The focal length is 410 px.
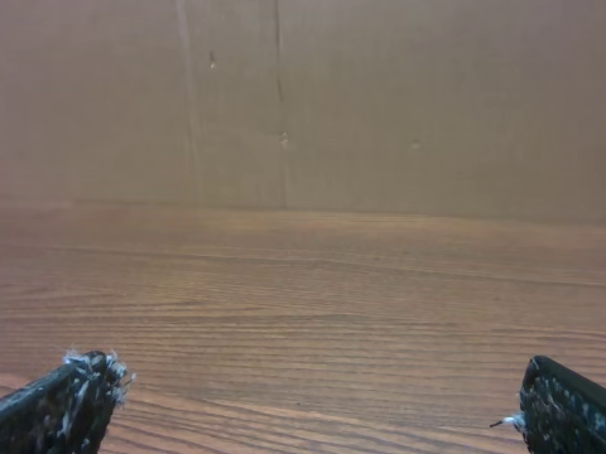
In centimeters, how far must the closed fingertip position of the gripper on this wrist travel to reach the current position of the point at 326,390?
25.3

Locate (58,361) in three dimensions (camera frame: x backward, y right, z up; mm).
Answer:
(-375, -218, -120)

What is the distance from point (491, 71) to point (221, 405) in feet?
1.673

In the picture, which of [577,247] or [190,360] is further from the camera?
[577,247]

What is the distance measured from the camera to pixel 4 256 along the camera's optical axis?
1.847 feet

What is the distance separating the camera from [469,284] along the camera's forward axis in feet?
1.484

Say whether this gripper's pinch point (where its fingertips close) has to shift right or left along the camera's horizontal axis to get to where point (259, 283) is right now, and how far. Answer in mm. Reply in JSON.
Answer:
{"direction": "left", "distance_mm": 54}

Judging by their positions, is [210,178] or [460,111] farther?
[210,178]

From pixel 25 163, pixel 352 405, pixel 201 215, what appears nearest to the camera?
pixel 352 405

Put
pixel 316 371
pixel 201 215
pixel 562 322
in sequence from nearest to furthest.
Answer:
pixel 316 371 → pixel 562 322 → pixel 201 215

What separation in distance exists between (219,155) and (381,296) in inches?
14.05

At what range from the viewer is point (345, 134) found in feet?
1.964

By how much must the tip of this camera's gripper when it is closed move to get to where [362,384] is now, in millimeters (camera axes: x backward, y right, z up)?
(-237, 44, -94)

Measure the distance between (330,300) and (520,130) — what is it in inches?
14.27

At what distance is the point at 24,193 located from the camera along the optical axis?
0.757 m

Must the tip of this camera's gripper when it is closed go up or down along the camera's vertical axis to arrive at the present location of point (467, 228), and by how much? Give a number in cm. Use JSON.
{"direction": "up", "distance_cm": 3.2}

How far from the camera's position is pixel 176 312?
43.3cm

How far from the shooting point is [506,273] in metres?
0.470

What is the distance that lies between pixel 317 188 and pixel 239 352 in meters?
0.329

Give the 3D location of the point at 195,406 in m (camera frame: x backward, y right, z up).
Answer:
(-0.322, -0.083, -0.139)

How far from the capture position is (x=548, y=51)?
50.5 cm

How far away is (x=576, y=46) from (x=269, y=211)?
48.0 centimetres

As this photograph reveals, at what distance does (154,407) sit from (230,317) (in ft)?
0.387

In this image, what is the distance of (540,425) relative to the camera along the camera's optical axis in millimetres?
84

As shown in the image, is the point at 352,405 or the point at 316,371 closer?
the point at 352,405

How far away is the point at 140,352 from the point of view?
14.96 inches

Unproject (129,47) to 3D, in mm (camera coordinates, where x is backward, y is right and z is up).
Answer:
(-610, -254, 264)
